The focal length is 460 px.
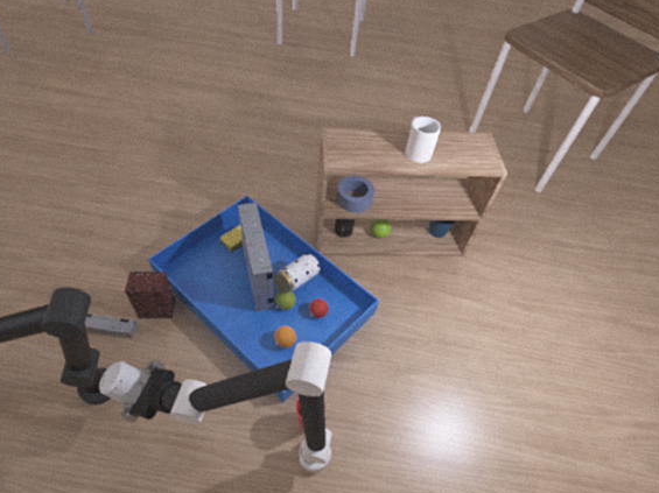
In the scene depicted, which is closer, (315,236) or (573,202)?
(315,236)

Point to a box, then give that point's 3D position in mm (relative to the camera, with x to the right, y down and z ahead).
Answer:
(111,325), at (-625, 227, 1300)

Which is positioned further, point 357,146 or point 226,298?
point 226,298

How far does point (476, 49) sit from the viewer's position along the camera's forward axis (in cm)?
249.9

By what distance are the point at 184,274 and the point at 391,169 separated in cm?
73.0

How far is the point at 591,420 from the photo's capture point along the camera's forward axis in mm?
1279

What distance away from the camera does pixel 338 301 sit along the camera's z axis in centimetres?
144.8

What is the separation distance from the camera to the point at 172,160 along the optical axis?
178.6 cm

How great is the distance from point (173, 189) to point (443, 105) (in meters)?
1.285

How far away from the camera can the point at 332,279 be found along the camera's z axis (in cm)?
149.7

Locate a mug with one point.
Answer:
[422, 141]

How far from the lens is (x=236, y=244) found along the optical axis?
152.2cm

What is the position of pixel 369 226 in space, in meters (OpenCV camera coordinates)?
(0.141, -0.070, 1.640)

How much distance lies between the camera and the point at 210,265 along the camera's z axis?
1.494 m

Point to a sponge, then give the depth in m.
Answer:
(232, 239), 1.531 m

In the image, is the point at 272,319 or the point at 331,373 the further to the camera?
the point at 272,319

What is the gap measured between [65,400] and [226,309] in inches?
18.97

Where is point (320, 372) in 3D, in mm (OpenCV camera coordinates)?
(-15, 200, 720)

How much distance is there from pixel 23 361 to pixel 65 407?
195mm

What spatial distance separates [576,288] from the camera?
61.39 inches
